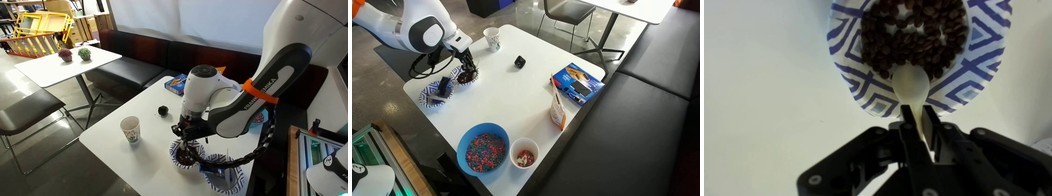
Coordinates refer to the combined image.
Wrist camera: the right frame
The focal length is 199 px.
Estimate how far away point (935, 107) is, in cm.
19.3
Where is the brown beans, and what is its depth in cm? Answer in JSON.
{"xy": [910, 46], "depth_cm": 18.4}
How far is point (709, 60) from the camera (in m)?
0.184
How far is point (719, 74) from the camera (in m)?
0.191
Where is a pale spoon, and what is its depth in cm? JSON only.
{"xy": [910, 84], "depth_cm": 17.9}
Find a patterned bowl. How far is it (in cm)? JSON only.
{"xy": [984, 54], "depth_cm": 17.3}
